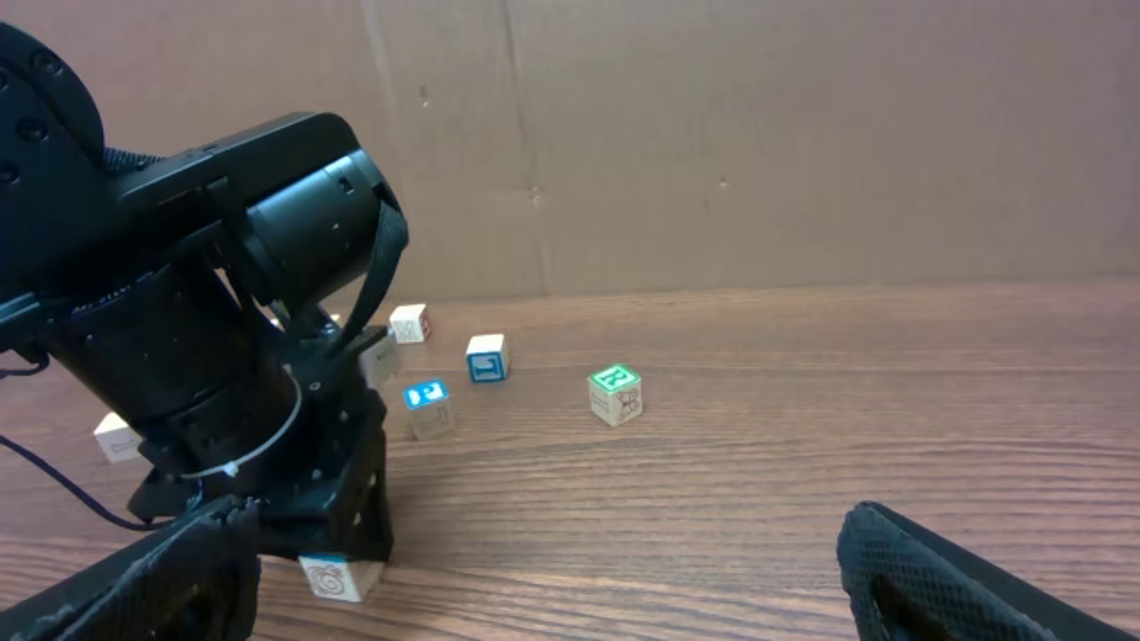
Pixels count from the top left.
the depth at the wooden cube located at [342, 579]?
11.6 in or so.
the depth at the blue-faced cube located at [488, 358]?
19.2 in or so.
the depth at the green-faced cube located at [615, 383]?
16.4 in or so.
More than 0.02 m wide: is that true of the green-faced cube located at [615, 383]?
Yes
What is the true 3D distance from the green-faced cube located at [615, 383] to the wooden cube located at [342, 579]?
The distance is about 8.3 in.
